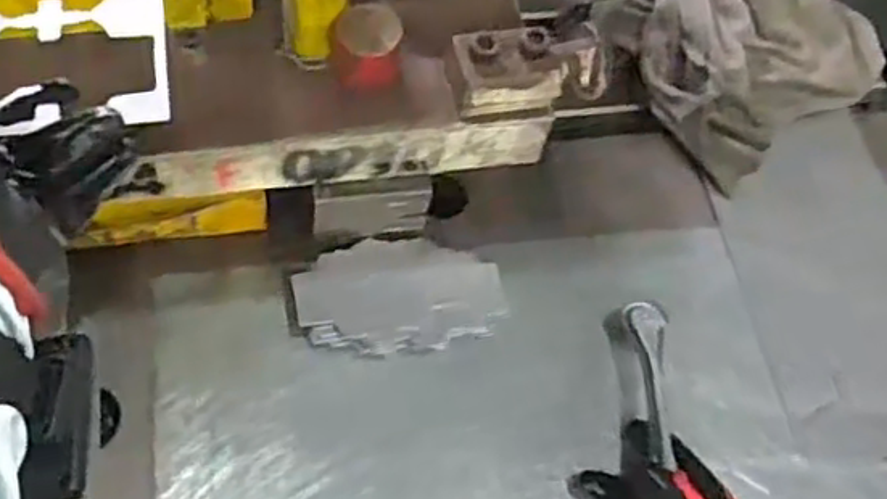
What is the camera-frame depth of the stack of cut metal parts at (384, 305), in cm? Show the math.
Edges: (288, 303), (504, 290)
Real span across the view ≈ 14.3 cm
Span in the image = √((504 - 288)² + (303 - 290)²) = 216 px
Focal length ≈ 990 px
Depth = focal length · real span / span in the image = 990 · 14.3 / 216 = 65.5 cm
